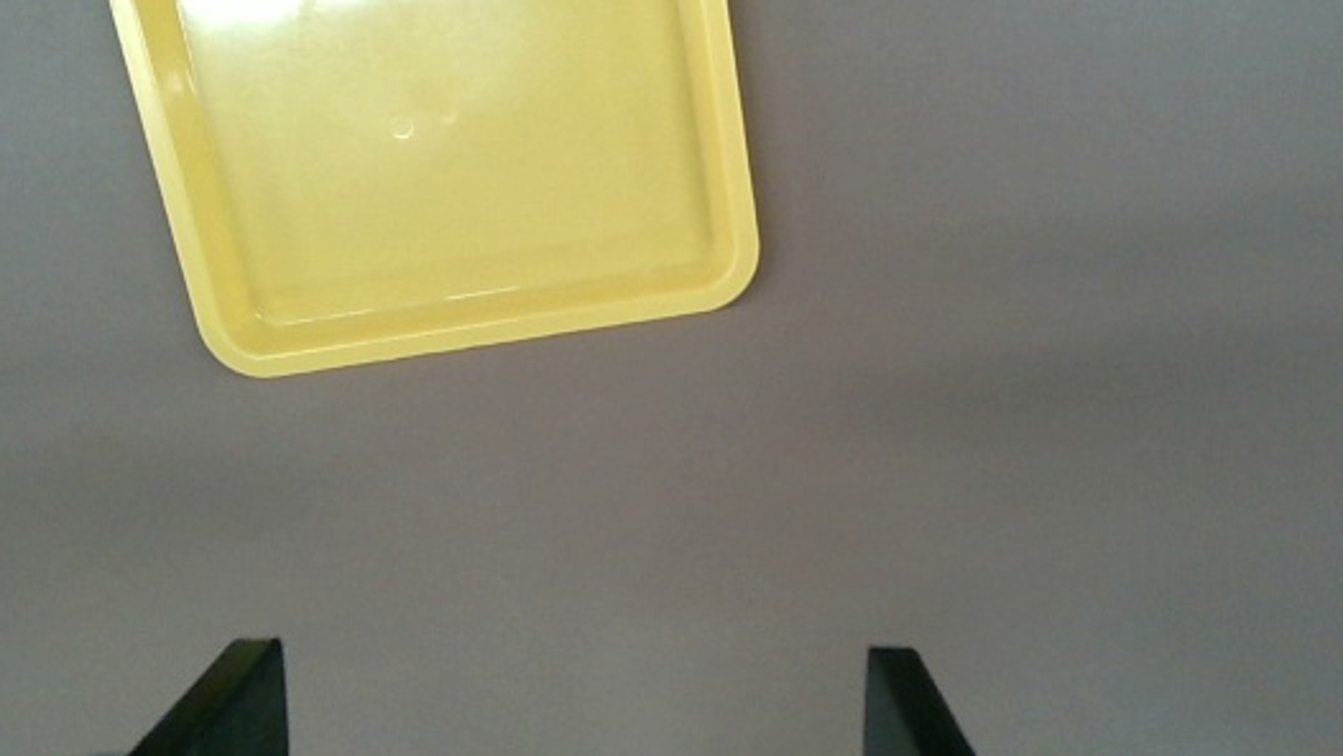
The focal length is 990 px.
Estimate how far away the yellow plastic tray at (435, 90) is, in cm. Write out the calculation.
Real size ~ 33.3 cm
Edges: (151, 151), (734, 59)
Size in the image = sqrt((734 - 151)**2 + (151 - 59)**2) = 590 px
Distance = focal length * real size / size in the image = 990 * 33.3 / 590 = 55.9 cm
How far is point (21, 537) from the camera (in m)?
0.65
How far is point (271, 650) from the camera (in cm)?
14.6
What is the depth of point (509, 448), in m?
0.63
